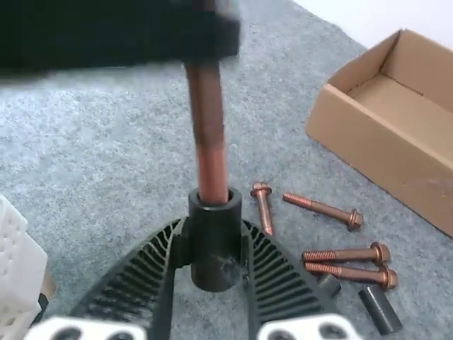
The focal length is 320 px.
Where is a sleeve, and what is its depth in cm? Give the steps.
Location: (214, 248)
Edge pixels: (188, 239), (241, 240)
Size in pixels = √((241 - 188)² + (240 - 239)²) = 53 px
True size ≈ 2.0 cm
Distance from the camera = focal length × true size / size in pixels = 320 × 2.0 / 53 = 12.1 cm
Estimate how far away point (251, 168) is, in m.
0.330
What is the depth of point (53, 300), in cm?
23.8
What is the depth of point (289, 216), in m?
0.303
